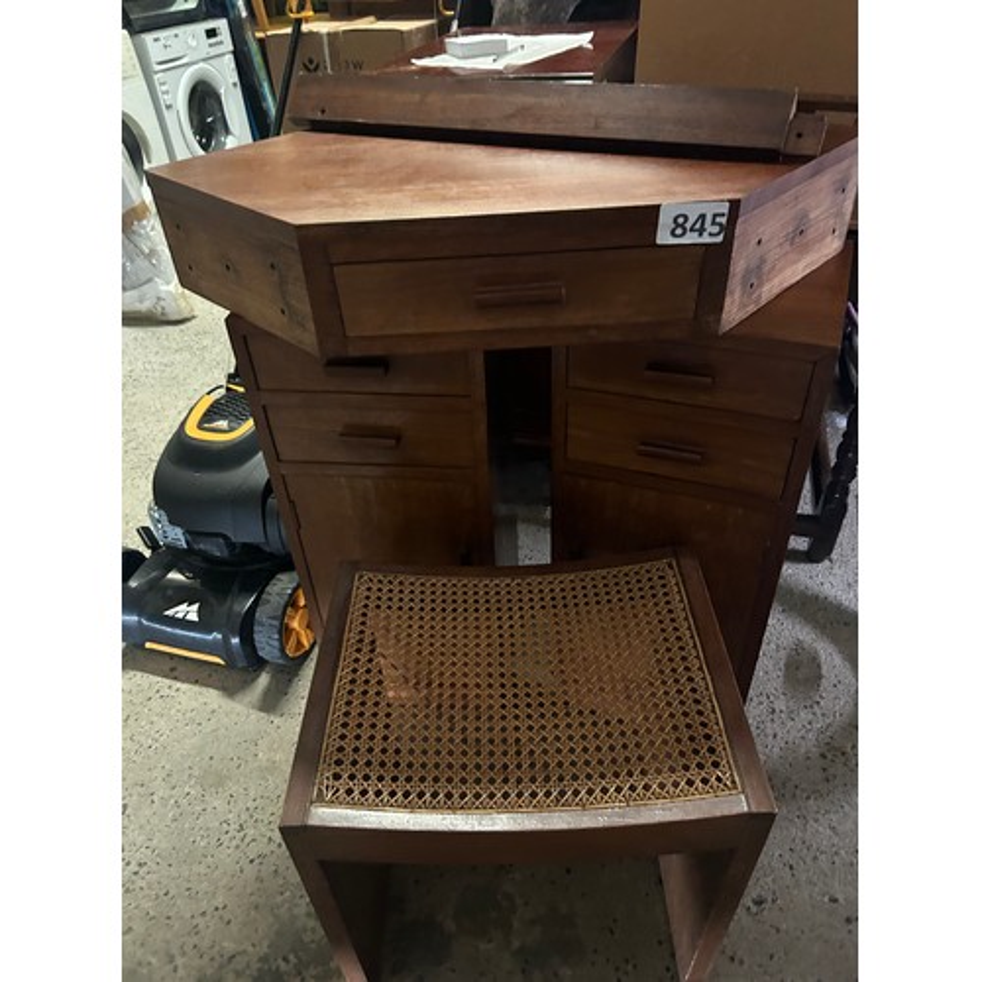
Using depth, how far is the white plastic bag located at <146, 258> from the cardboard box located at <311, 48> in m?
0.94 m
